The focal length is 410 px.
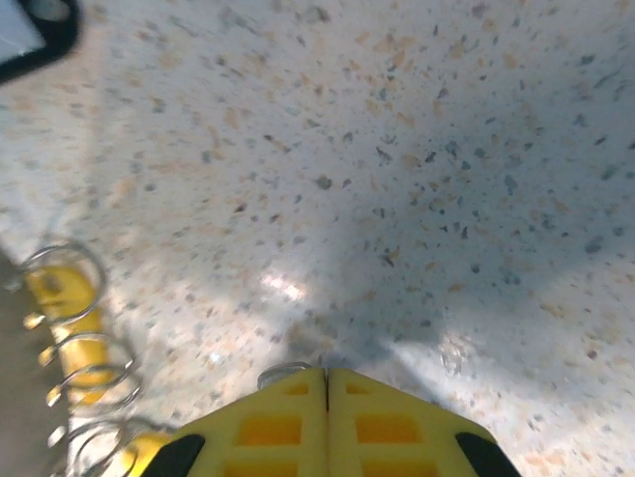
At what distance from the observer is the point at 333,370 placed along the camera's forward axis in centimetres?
8.8

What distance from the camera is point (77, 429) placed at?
0.467 ft

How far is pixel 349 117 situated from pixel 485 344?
6.5 centimetres

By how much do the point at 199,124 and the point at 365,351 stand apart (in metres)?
0.07

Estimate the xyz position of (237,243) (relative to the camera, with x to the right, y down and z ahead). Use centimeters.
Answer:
(-2.1, 0.1, 10.8)

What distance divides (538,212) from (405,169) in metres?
0.03

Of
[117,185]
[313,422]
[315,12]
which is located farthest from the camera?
[117,185]

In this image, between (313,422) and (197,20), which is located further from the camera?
(197,20)

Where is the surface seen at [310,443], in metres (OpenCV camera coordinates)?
(-0.001, 0.031, 0.061)

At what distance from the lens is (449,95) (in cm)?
8.7

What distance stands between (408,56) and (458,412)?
3.57 inches

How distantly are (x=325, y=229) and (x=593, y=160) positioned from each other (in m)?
0.06

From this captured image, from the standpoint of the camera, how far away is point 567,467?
0.11 metres

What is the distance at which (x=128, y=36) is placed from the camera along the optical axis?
0.10m

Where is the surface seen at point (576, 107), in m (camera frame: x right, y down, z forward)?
(0.053, -0.027, 0.082)

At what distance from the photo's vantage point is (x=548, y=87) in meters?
0.08

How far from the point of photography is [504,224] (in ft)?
0.30

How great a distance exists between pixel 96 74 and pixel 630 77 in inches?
4.74

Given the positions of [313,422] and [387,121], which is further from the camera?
[387,121]

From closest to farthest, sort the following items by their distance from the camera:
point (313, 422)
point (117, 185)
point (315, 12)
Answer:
1. point (313, 422)
2. point (315, 12)
3. point (117, 185)

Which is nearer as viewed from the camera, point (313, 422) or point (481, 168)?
point (313, 422)

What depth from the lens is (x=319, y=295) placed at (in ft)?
0.35

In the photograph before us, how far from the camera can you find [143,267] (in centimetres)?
11.6
